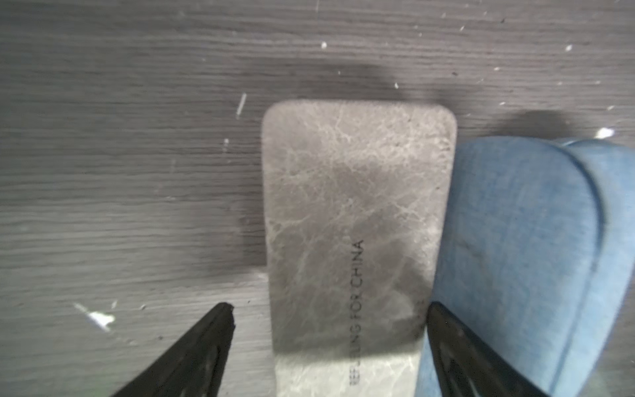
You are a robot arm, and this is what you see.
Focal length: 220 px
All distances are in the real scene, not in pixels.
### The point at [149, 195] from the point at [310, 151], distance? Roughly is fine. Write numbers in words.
eighty-one millimetres

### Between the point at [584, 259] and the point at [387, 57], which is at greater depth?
the point at [387, 57]

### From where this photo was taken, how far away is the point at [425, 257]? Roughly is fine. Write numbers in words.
eighty-one millimetres

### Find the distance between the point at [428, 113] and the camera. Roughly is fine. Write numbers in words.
sixty-nine millimetres

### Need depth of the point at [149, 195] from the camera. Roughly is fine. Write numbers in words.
ninety-nine millimetres

